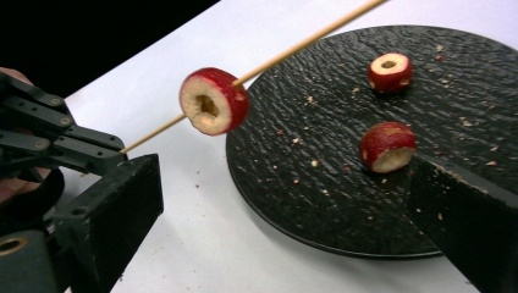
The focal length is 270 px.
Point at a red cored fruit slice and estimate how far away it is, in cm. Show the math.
Position in the image: (387, 143)
Edges: (387, 122), (387, 171)
Apparent size = 171 - 122 = 49 px
Real size ≈ 2.9 cm
Depth = focal length * real size / apparent size = 270 * 2.9 / 49 = 16.0 cm
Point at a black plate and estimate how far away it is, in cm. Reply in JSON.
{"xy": [335, 209], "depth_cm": 15.4}
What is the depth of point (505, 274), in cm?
6.1
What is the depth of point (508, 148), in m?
0.142
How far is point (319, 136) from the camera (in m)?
0.200
